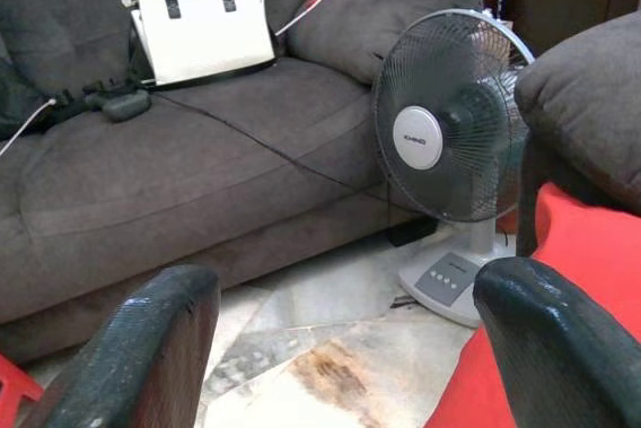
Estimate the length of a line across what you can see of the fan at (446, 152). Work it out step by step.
Physical span ≈ 52.9 cm
Endpoints: (432, 309), (460, 9)
Span in pixels = √((460 - 432)² + (309 - 9)²) = 301 px
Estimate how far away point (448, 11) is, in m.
0.668
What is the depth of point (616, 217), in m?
0.410
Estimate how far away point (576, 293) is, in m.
0.077
